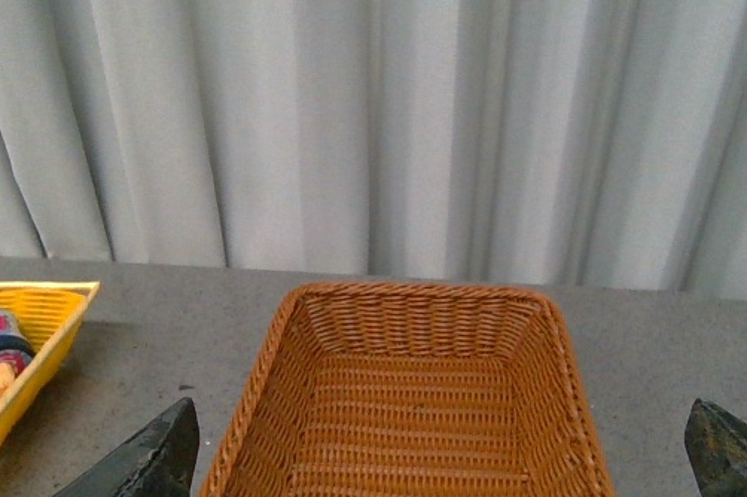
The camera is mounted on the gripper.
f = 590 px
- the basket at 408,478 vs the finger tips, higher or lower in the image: Lower
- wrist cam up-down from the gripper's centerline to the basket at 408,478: Down by 10.4 in
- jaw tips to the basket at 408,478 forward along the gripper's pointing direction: 8.7 in
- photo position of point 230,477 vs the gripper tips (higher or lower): Lower
